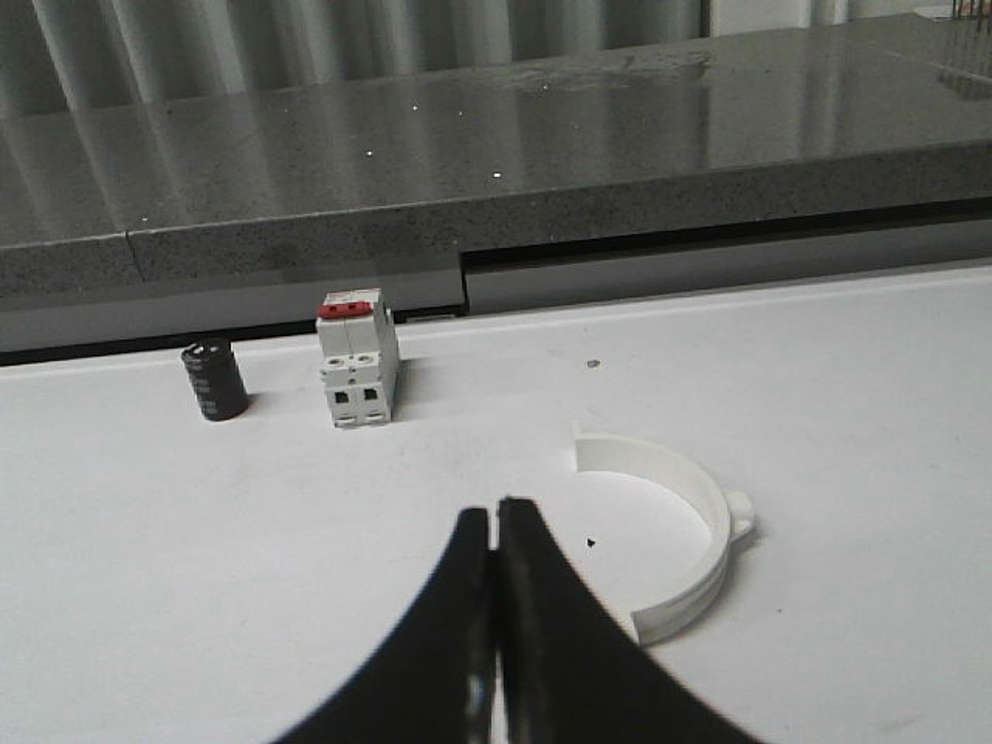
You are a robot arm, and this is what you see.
The black cylinder located at [208, 360] — real length? Answer in a sentence. My estimate is 5.1 centimetres.
Quick one: depth of the black cylinder located at [208, 360]? Tell me briefly. Around 47.5 centimetres.
